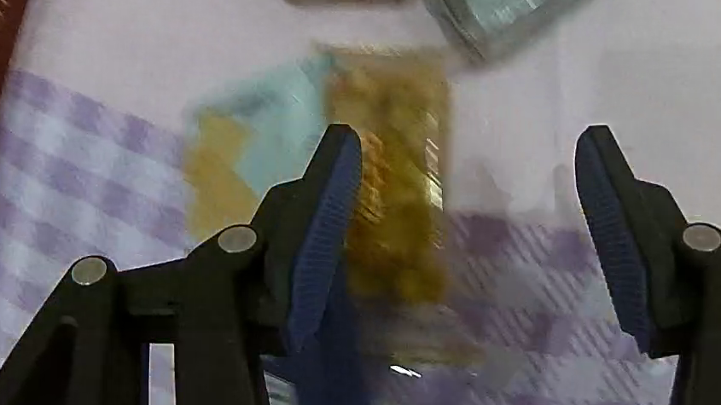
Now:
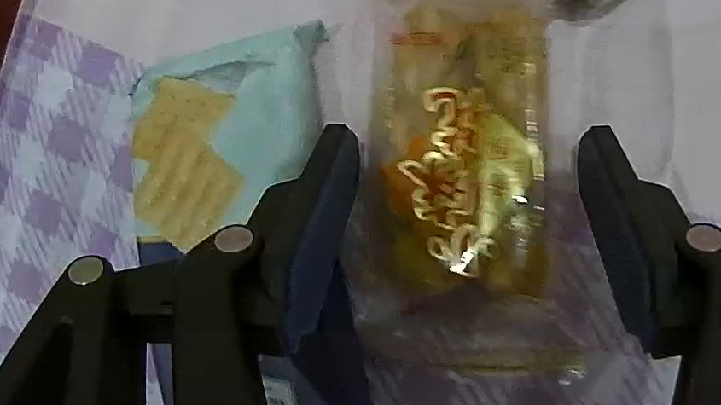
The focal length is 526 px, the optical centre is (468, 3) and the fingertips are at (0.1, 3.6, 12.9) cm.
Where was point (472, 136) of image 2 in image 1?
[386, 174]
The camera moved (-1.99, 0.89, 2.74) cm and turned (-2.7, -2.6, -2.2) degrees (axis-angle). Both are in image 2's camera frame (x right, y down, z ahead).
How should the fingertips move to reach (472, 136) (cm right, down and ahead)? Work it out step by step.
Match in image 1: (386, 174)
Lens distortion: too large to triangulate
Depth ≈ 11.0 cm
Right of the camera = (x - centre x) · depth / focal length = (472 - 468) · 11.0 / 526 = 0.1 cm
Down from the camera = (y - centre y) · depth / focal length = (136 - 3) · 11.0 / 526 = 2.8 cm
Offset = (right, down, depth) - fingertips = (0.1, 2.8, 11.0) - (0.1, 3.6, 12.9) = (0.0, -0.8, -1.9) cm
Between the fingers? maybe
